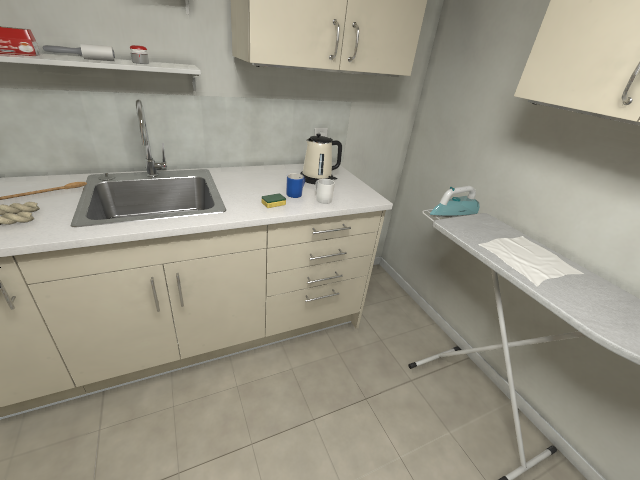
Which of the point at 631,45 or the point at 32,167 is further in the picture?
the point at 32,167

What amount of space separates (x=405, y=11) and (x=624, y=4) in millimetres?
789

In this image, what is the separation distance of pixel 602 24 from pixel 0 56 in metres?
1.889

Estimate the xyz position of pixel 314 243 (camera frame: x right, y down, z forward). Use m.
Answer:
(-0.027, 0.017, 1.560)

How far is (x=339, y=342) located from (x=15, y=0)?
208.5 cm

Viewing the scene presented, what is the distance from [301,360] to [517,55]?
1873mm

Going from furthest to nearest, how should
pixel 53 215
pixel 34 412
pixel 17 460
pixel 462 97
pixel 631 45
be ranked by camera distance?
1. pixel 462 97
2. pixel 34 412
3. pixel 17 460
4. pixel 53 215
5. pixel 631 45

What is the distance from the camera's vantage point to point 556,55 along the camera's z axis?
1.053 metres

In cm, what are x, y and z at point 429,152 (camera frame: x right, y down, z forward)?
(69.9, -55.8, 205.9)

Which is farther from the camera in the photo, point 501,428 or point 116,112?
point 501,428

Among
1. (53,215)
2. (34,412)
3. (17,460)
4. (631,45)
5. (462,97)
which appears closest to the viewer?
(631,45)

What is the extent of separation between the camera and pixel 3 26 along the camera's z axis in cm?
117.6

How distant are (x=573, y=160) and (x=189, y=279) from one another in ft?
5.525

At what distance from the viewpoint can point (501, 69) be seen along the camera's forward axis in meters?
1.562

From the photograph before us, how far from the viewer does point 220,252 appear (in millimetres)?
1368

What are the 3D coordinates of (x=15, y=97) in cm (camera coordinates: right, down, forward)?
(-121.2, -56.7, 128.5)

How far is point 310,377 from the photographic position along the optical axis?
175.0 centimetres

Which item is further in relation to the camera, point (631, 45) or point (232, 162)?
point (232, 162)

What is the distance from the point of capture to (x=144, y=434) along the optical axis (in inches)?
56.08

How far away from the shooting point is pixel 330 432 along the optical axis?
4.967 ft

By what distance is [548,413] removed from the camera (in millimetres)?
1586

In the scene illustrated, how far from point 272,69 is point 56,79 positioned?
91.2 centimetres

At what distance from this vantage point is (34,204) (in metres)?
1.171
